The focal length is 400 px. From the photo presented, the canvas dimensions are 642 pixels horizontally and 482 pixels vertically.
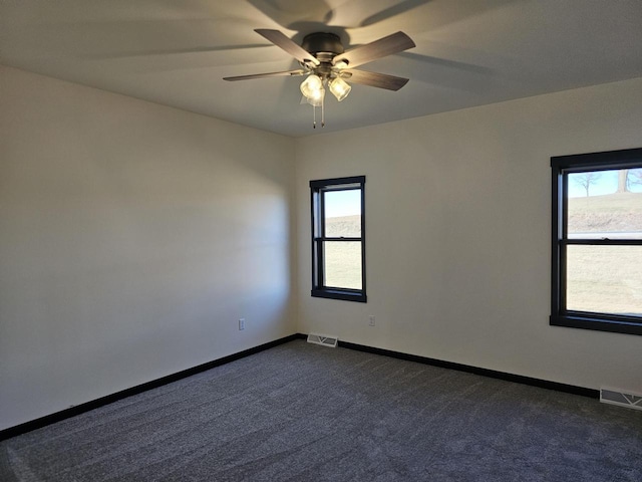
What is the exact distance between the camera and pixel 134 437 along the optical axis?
2.87m

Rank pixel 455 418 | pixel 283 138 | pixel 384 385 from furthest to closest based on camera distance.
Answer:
1. pixel 283 138
2. pixel 384 385
3. pixel 455 418

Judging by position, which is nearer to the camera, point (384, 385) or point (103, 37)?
point (103, 37)

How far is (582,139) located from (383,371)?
2845mm

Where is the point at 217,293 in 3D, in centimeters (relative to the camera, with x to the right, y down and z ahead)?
(-113, 57, 432)

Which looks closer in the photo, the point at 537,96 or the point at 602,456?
the point at 602,456

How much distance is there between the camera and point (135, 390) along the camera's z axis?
360cm

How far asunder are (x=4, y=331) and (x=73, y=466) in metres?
1.10

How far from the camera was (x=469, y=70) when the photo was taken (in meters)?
3.02

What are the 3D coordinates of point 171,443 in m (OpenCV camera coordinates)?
(-1.05, 1.42, 2.79)

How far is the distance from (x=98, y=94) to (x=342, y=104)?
2142mm

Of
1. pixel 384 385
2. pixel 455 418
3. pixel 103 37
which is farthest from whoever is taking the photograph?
pixel 384 385

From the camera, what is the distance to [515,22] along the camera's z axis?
2.30 meters

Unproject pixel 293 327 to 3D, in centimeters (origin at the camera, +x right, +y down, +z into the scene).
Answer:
(-37, 117, 534)

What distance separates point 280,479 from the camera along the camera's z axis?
7.77 feet

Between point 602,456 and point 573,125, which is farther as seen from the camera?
point 573,125

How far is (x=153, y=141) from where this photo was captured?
375 centimetres

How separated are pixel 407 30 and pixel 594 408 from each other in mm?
3243

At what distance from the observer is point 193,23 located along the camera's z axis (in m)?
2.28

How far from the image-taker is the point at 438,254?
13.8 ft

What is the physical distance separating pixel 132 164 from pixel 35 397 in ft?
6.62

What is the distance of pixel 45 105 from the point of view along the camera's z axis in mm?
3037

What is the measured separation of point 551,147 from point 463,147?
782mm
